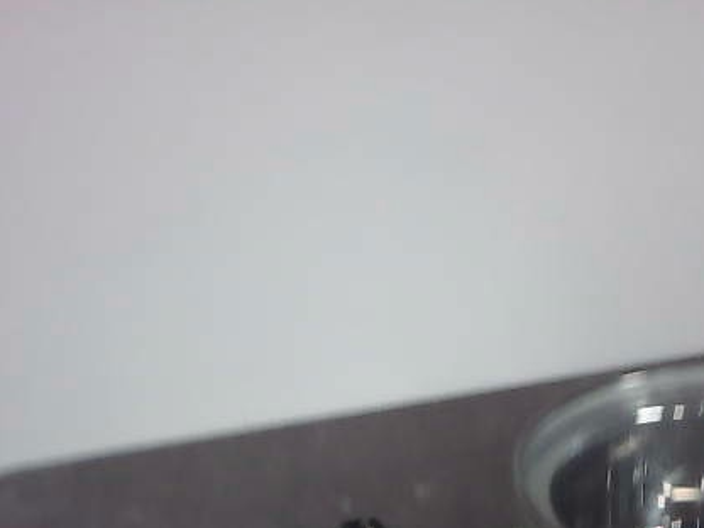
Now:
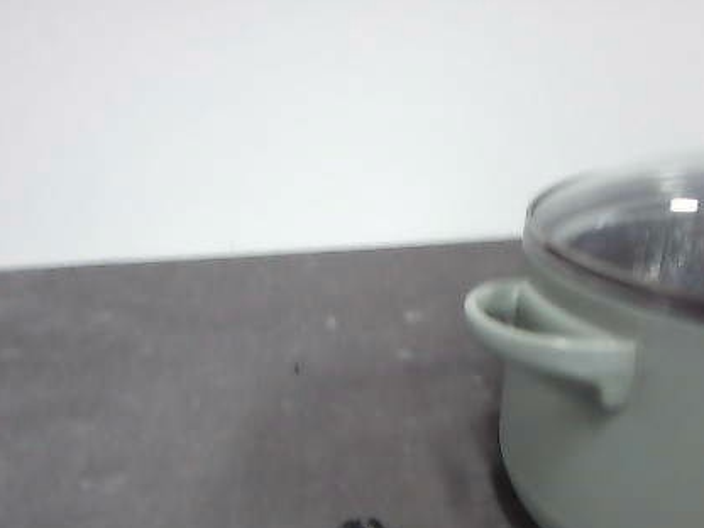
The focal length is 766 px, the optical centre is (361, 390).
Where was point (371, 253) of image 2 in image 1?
[377, 415]
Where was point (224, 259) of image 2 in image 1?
[240, 434]
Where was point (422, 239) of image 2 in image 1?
[424, 393]
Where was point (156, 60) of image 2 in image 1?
[166, 266]
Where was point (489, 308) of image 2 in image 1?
out of view
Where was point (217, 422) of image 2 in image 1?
out of view
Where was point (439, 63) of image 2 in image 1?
[423, 241]
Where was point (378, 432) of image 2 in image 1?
out of view
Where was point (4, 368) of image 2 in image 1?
out of view
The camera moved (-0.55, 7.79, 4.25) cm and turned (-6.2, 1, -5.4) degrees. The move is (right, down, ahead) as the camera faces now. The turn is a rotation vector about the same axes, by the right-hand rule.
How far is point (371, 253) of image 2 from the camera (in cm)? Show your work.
In image 1: (377, 415)
Lens distortion: small
With the camera's turn undone = (377, 415) rotated by (6.2, -1, 5.4) degrees = (365, 333)
Shift in y = 333 - 253 = 80 px
Pixels from centre = 333 - 390 = -57 px
Depth = (focal length * move down - pixels from centre * move ahead) / shift = (766 * 7.79 - (-57) * 4.25) / 80 = (5967.14 - (-242.25)) / 80 = 6209.39 / 80 = 77.6 cm
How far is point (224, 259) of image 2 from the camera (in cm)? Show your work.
In image 1: (240, 434)
Lens distortion: small
With the camera's turn undone = (240, 434) rotated by (6.2, -1, 5.4) degrees = (227, 339)
Shift in y = 339 - 259 = 80 px
Pixels from centre = 339 - 390 = -51 px
Depth = (focal length * move down - pixels from centre * move ahead) / shift = (766 * 7.79 - (-51) * 4.25) / 80 = (5967.14 - (-216.75)) / 80 = 6183.89 / 80 = 77.3 cm
